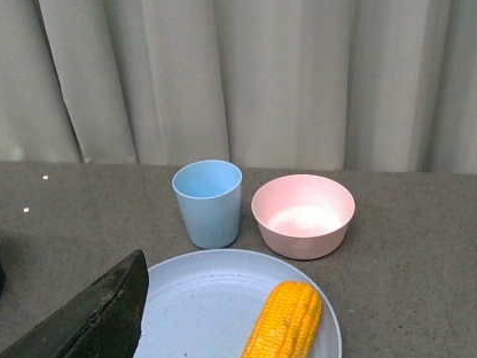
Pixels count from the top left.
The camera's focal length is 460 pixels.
The estimated depth of the pink bowl from the camera is 58.6 centimeters.
The span of the pink bowl from edge to edge is 11.5 centimeters.
In this image, the depth of the blue cup is roughly 55.2 centimeters.
